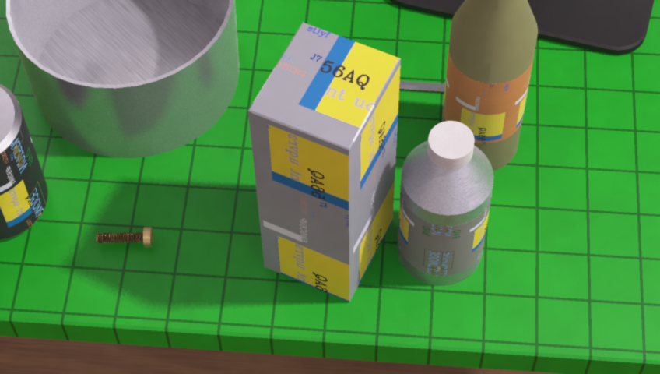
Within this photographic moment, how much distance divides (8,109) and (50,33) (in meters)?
0.180

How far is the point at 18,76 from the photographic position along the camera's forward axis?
1.144 meters

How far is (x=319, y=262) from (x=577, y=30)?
310 mm

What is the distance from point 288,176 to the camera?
923mm

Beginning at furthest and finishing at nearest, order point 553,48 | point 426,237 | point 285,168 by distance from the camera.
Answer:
point 553,48 > point 426,237 > point 285,168

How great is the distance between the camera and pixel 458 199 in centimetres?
95.0

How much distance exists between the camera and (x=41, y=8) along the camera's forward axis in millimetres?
1130

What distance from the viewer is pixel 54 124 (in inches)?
43.40

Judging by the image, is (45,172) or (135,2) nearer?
(45,172)

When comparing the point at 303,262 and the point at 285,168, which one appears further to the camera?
the point at 303,262

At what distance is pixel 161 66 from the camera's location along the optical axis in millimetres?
1142

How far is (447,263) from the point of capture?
3.316ft

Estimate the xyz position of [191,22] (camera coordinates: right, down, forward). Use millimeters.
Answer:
(-113, -134, 1166)

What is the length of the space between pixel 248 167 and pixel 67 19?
0.683ft

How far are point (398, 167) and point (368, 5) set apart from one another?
0.526 feet

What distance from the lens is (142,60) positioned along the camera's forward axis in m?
1.146

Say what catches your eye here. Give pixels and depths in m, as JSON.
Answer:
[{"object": "box", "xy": [325, 159], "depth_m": 0.884}, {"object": "bolt", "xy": [128, 237], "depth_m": 1.052}]

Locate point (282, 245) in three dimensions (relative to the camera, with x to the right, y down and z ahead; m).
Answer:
(-0.033, 0.041, 1.007)
